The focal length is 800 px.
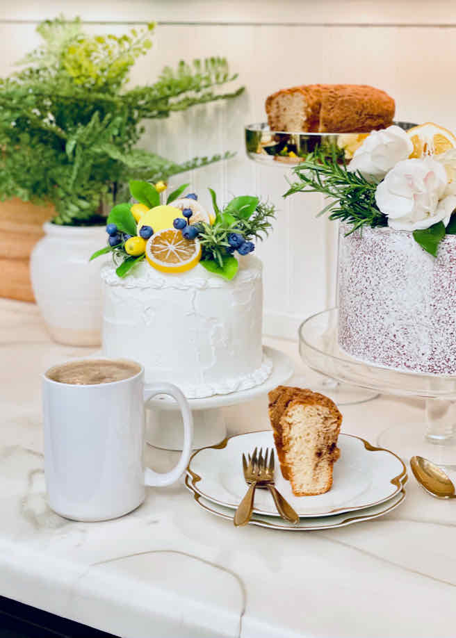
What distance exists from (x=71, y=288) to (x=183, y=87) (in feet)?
1.27

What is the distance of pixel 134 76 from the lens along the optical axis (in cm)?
148

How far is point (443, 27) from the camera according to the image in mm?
1138

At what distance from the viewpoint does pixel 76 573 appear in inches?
27.6

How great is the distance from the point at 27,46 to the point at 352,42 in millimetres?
700

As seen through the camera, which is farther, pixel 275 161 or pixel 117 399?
pixel 275 161

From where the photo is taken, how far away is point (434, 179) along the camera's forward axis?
771 mm

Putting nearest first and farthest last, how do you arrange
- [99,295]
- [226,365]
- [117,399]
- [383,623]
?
[383,623]
[117,399]
[226,365]
[99,295]

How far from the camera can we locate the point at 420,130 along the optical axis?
85 centimetres

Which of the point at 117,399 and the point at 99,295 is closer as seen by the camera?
the point at 117,399

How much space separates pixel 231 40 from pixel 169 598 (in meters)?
0.99

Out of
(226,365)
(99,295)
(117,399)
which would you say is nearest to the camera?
(117,399)

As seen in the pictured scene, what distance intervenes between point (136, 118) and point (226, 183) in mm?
196

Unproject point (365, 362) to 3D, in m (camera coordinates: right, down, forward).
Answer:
(0.15, 0.05, 0.85)

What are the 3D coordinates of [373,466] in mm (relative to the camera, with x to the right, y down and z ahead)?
(154, 156, 841)

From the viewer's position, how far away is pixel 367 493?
0.79m

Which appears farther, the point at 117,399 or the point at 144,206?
the point at 144,206

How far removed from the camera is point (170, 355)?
910 millimetres

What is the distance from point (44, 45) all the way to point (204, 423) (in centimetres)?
79

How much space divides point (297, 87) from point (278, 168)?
33 centimetres

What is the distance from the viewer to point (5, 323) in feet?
5.00

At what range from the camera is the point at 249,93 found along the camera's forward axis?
1.36 m

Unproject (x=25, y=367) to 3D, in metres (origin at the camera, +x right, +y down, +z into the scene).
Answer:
(-0.33, 0.08, 1.28)
